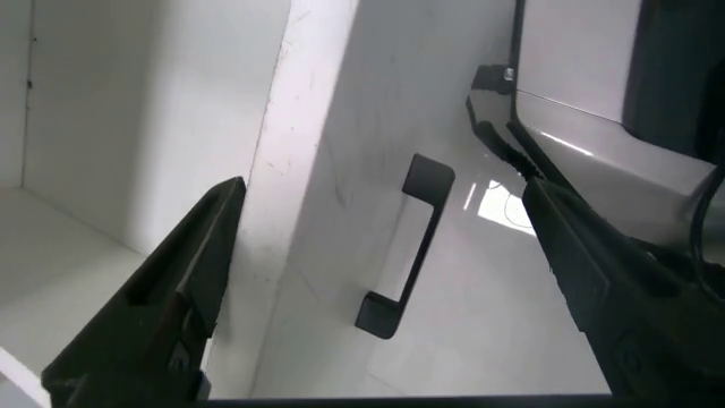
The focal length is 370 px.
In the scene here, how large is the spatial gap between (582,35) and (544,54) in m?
0.034

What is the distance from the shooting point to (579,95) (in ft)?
1.136

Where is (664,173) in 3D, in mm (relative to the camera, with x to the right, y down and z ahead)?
(282, -28, 338)

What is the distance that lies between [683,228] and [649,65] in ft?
0.488

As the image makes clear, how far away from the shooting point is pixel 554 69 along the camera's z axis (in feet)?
1.129

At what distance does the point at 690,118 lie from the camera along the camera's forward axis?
0.327m

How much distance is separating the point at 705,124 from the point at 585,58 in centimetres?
11.8

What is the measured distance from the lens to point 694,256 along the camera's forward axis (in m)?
0.332

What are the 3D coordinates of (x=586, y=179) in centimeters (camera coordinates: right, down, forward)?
(22.0, -2.5, 35.5)

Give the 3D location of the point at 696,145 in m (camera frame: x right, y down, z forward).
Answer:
(0.303, -0.053, 0.329)

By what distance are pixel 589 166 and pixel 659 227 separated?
0.269ft

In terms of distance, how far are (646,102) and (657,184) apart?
0.246ft

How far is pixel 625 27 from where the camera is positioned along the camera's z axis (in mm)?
322

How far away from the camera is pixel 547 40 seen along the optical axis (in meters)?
0.341

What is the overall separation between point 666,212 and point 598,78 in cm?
13.7

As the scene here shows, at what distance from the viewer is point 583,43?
0.334m

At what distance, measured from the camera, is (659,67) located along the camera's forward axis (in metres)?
0.322

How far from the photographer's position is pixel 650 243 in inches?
13.55
